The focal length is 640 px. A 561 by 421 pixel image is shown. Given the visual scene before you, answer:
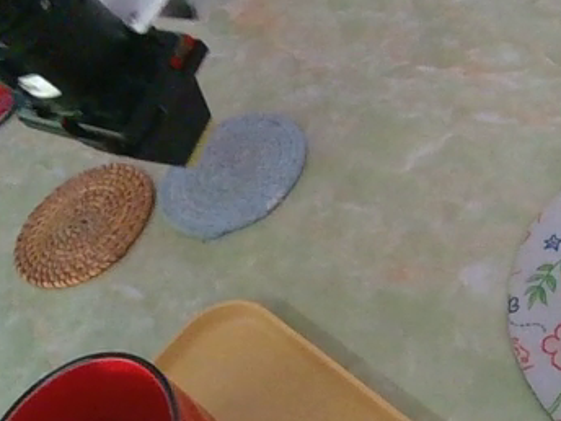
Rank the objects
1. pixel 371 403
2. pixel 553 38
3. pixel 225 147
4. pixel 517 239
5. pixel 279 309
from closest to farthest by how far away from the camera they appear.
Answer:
1. pixel 371 403
2. pixel 517 239
3. pixel 279 309
4. pixel 553 38
5. pixel 225 147

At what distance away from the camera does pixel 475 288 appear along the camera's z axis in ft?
1.04

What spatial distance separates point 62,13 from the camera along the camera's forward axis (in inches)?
11.65

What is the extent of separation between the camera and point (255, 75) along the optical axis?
1.674ft

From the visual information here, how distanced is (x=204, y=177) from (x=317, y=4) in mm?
197

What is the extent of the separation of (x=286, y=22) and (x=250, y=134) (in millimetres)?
138

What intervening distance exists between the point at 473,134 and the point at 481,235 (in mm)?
77

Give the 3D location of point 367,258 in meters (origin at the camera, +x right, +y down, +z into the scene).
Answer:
(0.050, 0.027, 0.356)

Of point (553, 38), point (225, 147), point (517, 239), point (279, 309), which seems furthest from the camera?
point (225, 147)

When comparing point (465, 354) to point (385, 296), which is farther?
point (385, 296)

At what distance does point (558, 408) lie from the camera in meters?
0.26

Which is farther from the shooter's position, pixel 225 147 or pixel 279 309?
pixel 225 147

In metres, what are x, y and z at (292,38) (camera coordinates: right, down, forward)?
(0.011, -0.141, 0.524)

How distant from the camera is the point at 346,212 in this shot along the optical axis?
0.38 m

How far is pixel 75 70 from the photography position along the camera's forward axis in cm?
31.1

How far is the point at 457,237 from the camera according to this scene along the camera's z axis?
340 millimetres

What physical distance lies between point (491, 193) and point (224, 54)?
0.935 ft

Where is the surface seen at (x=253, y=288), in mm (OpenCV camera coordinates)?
(-15, 45, 377)

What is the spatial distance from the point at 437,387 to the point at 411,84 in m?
0.22

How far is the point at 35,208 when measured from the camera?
1.678 feet

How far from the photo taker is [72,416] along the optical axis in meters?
0.28

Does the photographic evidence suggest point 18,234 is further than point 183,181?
Yes
